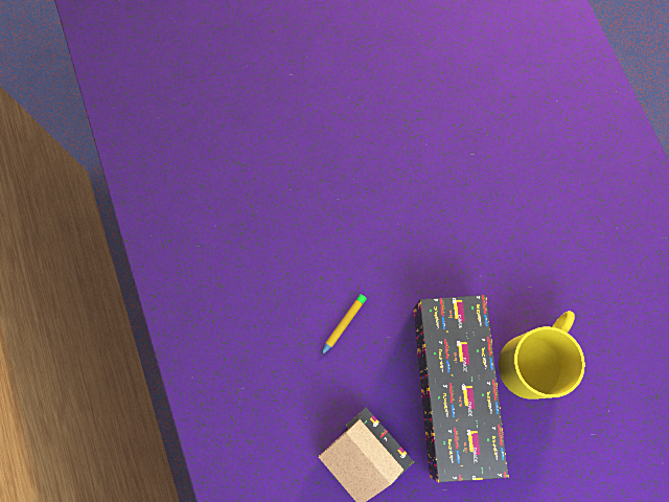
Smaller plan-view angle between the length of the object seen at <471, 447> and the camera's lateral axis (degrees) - 86 degrees
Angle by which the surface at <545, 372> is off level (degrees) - 0 degrees
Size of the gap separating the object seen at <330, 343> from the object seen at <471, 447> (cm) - 6.5 centimeters
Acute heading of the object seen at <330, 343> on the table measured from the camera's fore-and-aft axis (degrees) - 36 degrees
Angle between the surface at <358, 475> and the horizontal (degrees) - 52 degrees
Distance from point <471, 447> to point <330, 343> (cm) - 22.1 centimeters
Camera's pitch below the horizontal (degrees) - 76 degrees
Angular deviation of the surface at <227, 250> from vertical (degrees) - 90 degrees
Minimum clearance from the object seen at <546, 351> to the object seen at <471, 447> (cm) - 2.2 centimeters
